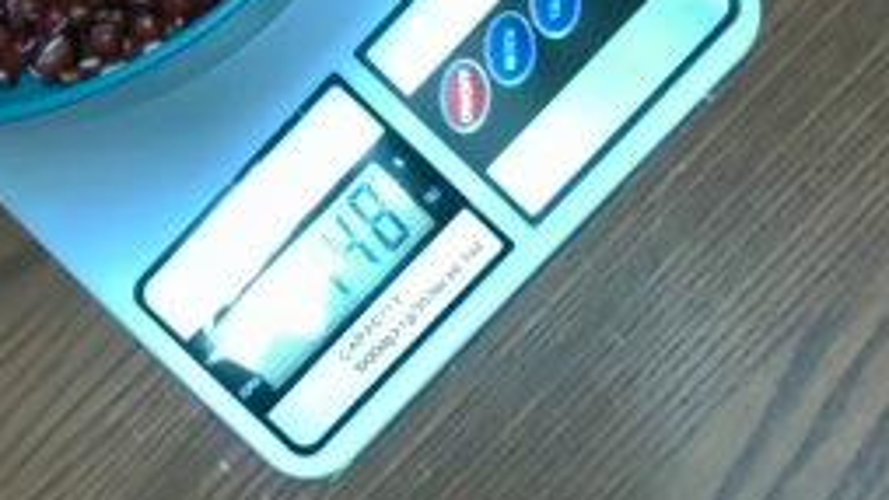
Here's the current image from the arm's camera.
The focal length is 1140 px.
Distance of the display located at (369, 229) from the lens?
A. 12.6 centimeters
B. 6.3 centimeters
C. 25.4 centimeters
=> C
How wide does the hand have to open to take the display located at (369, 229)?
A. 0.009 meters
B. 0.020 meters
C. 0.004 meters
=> B
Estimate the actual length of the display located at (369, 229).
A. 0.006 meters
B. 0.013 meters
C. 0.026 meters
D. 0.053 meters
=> D
